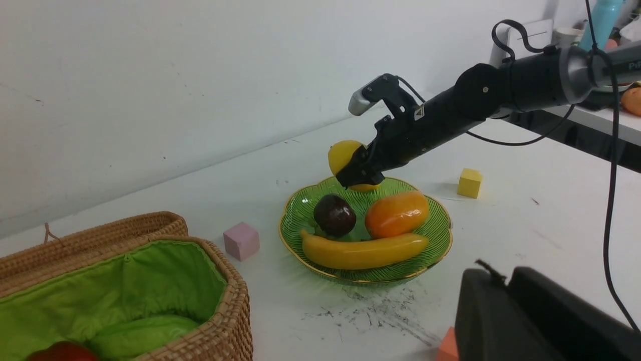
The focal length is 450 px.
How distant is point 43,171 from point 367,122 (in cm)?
65.2

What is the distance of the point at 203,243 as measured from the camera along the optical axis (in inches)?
18.48

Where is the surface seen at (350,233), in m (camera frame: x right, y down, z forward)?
(0.039, 0.072, 0.678)

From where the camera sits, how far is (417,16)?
1.03 m

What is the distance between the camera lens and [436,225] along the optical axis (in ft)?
2.16

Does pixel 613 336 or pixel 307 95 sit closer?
pixel 613 336

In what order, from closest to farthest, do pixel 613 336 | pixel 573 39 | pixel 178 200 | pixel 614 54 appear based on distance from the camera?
pixel 613 336 → pixel 614 54 → pixel 178 200 → pixel 573 39

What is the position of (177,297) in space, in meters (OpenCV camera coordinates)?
(-0.166, 0.126, 0.514)

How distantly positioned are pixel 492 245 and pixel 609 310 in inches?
6.56

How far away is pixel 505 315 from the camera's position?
89 mm

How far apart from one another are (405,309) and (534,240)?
10.10 inches

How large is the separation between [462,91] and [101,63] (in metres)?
0.50

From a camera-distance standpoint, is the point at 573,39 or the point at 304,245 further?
the point at 573,39

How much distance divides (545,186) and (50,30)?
0.82 meters

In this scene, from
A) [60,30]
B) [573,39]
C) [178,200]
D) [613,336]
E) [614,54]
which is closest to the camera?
[613,336]

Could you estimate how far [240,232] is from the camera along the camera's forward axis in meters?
0.64

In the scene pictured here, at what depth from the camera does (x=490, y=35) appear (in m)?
1.28

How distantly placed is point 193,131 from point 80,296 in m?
0.40

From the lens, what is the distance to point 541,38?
1376 mm

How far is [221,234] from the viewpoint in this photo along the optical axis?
2.252ft

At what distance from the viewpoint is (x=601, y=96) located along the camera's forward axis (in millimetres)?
1139

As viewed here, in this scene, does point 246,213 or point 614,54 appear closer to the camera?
point 614,54

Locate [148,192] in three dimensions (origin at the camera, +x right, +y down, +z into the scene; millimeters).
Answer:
(-300, 11, 777)
